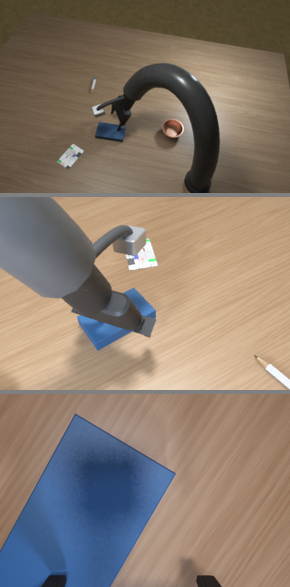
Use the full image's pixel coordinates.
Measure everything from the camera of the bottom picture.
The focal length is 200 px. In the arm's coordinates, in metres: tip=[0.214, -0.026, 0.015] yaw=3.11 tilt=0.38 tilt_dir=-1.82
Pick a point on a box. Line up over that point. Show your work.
Box: at (79, 520)
Going straight down, the gripper lands at: (127, 557)
Gap right in the picture ≈ -0.028 m
Gap up in the picture ≈ 0.030 m
Picture right, in the arm's axes = (cos(yaw), sin(yaw)) = (cos(3.11), sin(3.11)) = (-1.000, 0.032)
Picture up, in the arm's axes = (-sin(yaw), cos(yaw)) = (-0.032, -1.000)
Move = gap right * picture right + gap up * picture up = -0.028 * (-1.000, 0.032) + 0.030 * (-0.032, -1.000) = (0.027, -0.031) m
Target = tip + move = (0.214, -0.026) + (0.027, -0.031) = (0.241, -0.057) m
Distance to move = sqrt(0.027^2 + (-0.031)^2) = 0.041 m
Lined up already (within 0.02 m)? 0.041 >= 0.02, so no
